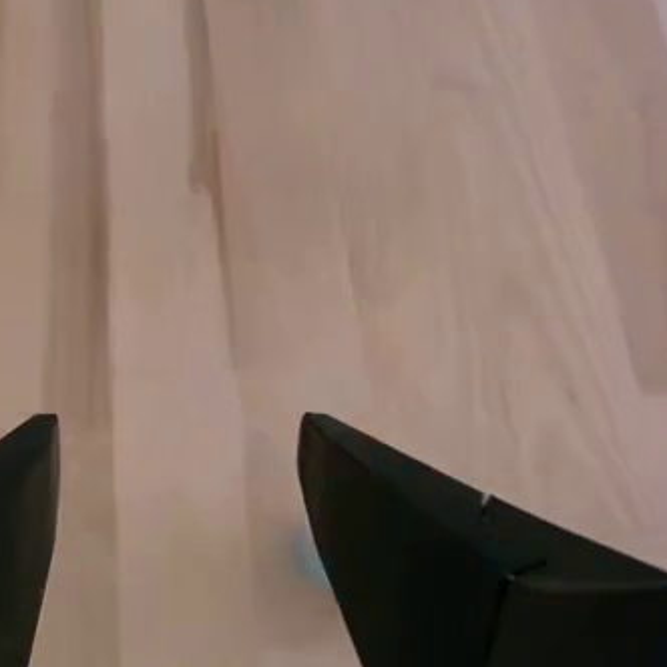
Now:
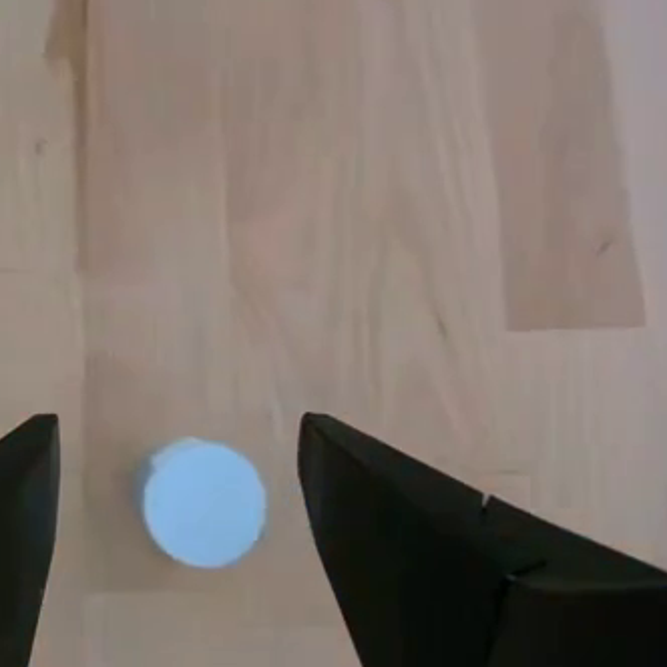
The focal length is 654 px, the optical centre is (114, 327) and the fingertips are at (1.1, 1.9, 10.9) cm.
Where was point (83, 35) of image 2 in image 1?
[217, 167]
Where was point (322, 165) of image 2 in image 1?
[437, 256]
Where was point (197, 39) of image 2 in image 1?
[314, 159]
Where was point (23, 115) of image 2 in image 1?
[173, 237]
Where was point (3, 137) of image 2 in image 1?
[159, 257]
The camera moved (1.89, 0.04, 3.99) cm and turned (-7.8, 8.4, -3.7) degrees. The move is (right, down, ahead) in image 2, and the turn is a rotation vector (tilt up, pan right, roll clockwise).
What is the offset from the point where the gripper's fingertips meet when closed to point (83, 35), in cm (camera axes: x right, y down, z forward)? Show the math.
Match in image 1: (217, 167)
Lens distortion: small
With the camera's turn undone = (217, 167) rotated by (7.8, -8.4, 3.7) degrees = (136, 76)
Shift in x = 136 - 83 = 53 px
Pixels from centre = 136 - 114 = 22 px
Depth = (focal length * move right - pixels from centre * move ahead) / shift = (654 * 1.89 - 22 * 3.99) / 53 = (1236.06 - 87.78) / 53 = 1148.28 / 53 = 21.7 cm
Right of the camera = (x - centre x) * depth / focal length = (83 - 114) * 21.7 / 654 = -1.0 cm
Down from the camera = (y - centre y) * depth / focal length = (35 - 327) * 21.7 / 654 = -9.7 cm
From the fingertips = (right, down, depth) - fingertips = (-1.0, -9.7, 21.7) - (1.1, 1.9, 10.9) = (-2.1, -11.6, 10.8) cm
Between the fingers? no
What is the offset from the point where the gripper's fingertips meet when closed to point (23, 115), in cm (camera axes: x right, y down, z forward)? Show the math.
Match in image 1: (173, 237)
Lens distortion: small
With the camera's turn undone = (173, 237) rotated by (7.8, -8.4, 3.7) degrees = (86, 145)
Shift in x = 86 - 23 = 63 px
Pixels from centre = 86 - 114 = -28 px
Depth = (focal length * move right - pixels from centre * move ahead) / shift = (654 * 1.89 - (-28) * 3.99) / 63 = (1236.06 - (-111.72)) / 63 = 1347.78 / 63 = 21.4 cm
Right of the camera = (x - centre x) * depth / focal length = (23 - 114) * 21.4 / 654 = -3.0 cm
Down from the camera = (y - centre y) * depth / focal length = (115 - 327) * 21.4 / 654 = -6.9 cm
From the fingertips = (right, down, depth) - fingertips = (-3.0, -6.9, 21.4) - (1.1, 1.9, 10.9) = (-4.1, -8.8, 10.5) cm
Between the fingers? no
